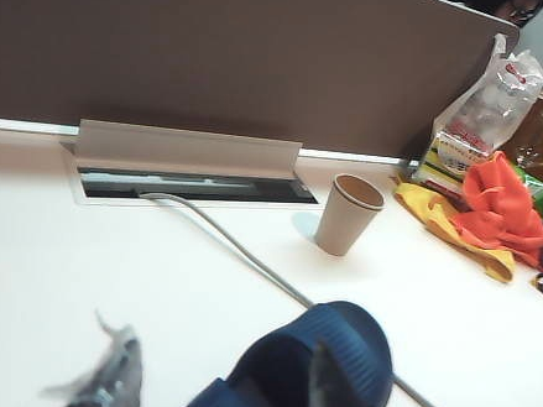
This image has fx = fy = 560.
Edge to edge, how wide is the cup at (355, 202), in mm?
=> ~61 millimeters
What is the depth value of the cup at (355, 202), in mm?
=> ~754 millimeters
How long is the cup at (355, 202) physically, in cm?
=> ~11.3 centimeters
